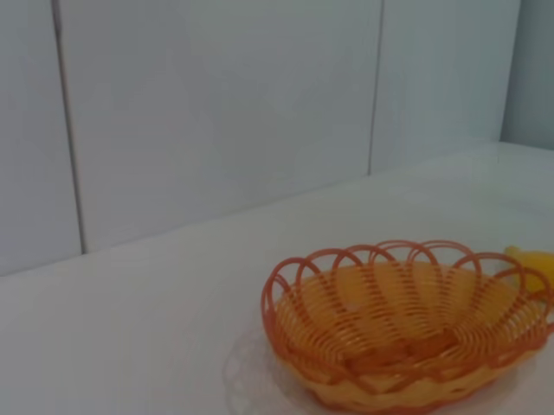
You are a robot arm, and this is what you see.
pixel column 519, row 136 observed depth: 92.0 cm
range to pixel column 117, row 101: 43.4 cm
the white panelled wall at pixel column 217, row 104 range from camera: 50.2 cm
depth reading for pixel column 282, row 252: 46.6 cm
